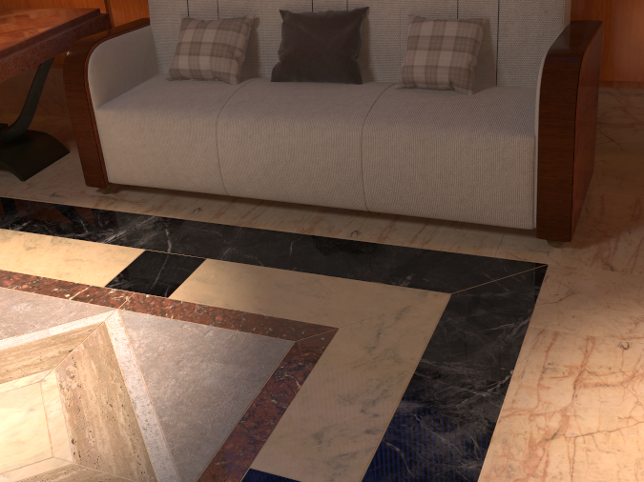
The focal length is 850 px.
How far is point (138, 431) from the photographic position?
203 centimetres

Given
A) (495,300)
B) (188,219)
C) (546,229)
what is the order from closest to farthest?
(495,300)
(546,229)
(188,219)

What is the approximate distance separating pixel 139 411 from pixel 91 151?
4.43 ft

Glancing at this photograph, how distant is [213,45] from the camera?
3017 millimetres

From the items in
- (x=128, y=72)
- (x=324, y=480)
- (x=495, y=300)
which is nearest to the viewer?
(x=324, y=480)

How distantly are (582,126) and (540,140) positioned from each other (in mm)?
158

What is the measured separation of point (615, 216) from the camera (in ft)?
9.05

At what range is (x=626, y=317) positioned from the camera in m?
2.28

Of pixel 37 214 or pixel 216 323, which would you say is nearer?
pixel 216 323

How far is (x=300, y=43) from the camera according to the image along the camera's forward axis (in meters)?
2.93

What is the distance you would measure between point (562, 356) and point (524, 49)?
1084mm

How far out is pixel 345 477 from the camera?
6.07 ft

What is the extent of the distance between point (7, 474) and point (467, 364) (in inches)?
44.3

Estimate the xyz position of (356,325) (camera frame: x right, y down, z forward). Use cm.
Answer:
(9, 23, 234)

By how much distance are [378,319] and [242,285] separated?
456 mm

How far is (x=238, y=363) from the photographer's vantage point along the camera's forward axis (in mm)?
2231

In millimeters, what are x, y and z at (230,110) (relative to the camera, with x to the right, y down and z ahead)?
(-313, -449, 2862)

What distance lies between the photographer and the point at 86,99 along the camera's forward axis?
9.89 ft

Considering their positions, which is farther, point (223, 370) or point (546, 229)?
point (546, 229)

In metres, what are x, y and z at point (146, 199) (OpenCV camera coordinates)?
(-0.67, -0.16, 3.17)

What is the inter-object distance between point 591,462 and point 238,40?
1883mm

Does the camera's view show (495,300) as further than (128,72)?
No

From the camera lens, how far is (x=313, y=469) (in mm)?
1878
